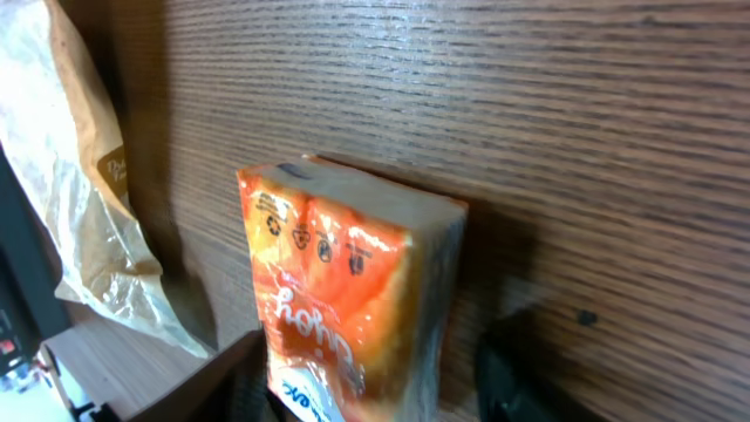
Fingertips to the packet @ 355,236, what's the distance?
37 mm

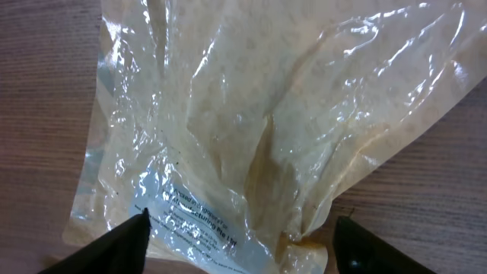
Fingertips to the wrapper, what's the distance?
56 mm

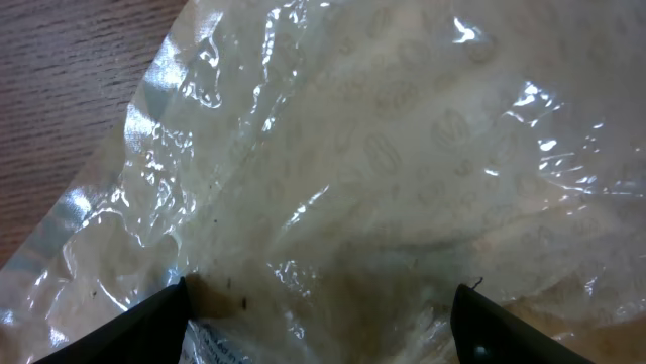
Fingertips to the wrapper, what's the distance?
45 mm

